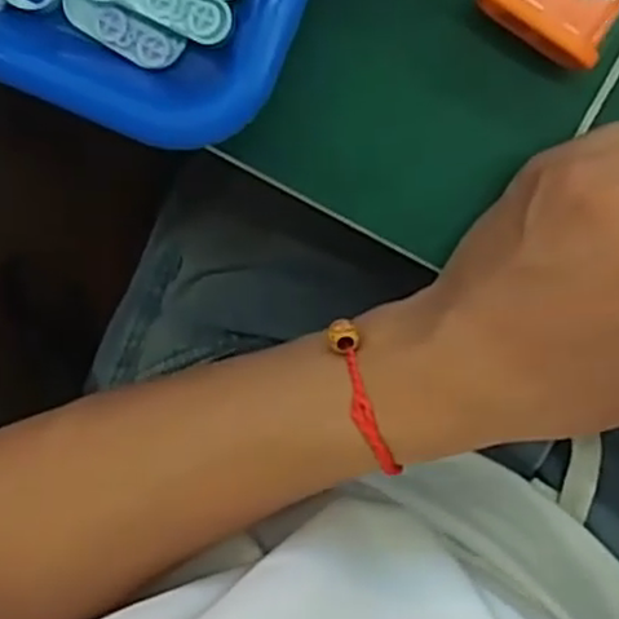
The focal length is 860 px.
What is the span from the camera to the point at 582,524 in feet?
1.136

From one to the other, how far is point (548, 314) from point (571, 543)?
0.489ft

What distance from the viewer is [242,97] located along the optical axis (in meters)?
0.245

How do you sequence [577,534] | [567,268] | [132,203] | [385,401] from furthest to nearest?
[132,203] > [577,534] > [385,401] > [567,268]

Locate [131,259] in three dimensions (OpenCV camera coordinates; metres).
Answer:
(-0.094, -0.026, 0.456)

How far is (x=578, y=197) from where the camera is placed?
228 millimetres

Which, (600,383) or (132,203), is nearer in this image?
(600,383)

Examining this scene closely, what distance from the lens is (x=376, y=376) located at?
251mm

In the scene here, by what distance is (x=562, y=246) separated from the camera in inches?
8.91

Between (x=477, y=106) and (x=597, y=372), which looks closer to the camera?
(x=597, y=372)

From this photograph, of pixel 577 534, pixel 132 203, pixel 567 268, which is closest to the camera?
pixel 567 268

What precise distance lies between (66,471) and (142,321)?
0.189 metres

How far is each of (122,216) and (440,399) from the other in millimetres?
259

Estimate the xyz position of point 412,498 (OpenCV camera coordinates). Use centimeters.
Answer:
(3.8, 7.0, 31.8)

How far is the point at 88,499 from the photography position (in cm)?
24.7

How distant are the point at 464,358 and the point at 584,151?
6.7cm

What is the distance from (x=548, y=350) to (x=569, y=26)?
0.299 ft

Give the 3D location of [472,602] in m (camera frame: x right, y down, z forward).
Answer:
(0.050, 0.089, 0.260)

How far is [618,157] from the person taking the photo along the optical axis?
23.5cm

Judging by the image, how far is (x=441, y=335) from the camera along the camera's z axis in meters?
0.245

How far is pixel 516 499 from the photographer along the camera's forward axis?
0.338 metres

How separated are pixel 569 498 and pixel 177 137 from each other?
0.708ft

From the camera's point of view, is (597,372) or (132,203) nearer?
(597,372)
